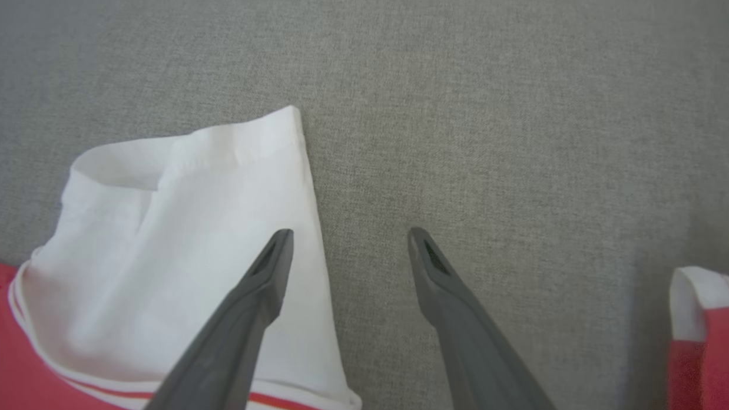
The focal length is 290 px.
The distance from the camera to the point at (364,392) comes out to 0.112 m.
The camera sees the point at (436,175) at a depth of 0.129 m.
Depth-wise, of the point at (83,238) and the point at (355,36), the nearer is the point at (83,238).
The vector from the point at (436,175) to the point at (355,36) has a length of 0.087 m.
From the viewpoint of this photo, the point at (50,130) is 0.145 m away.
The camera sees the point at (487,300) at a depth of 0.117 m.
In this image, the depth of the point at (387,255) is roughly 0.122 m.
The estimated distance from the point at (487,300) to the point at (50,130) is 0.235 m.
